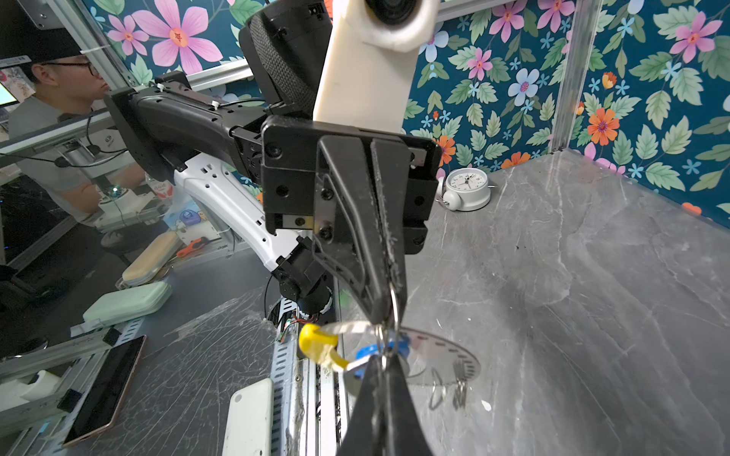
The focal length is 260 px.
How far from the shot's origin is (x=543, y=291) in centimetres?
44.6

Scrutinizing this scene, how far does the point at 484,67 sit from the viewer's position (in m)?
0.655

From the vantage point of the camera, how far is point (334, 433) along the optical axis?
60 millimetres

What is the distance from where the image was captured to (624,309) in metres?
0.396

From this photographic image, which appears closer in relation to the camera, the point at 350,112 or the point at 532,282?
the point at 350,112

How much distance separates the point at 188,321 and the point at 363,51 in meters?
0.663

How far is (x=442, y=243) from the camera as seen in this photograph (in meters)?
0.579

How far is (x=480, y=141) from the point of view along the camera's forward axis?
76.6 cm

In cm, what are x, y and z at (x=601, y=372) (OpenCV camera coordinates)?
(29.2, 19.3, 34.4)

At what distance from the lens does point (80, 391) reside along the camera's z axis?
0.481 meters

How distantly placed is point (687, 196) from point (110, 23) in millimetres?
1170

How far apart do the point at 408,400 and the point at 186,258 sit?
2.861ft

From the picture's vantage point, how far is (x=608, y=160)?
671mm

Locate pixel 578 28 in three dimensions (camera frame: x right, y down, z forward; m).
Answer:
(0.479, -0.442, 0.630)

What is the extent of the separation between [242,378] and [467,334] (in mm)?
387

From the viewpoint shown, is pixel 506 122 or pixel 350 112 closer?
pixel 350 112

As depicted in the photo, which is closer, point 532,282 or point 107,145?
point 532,282
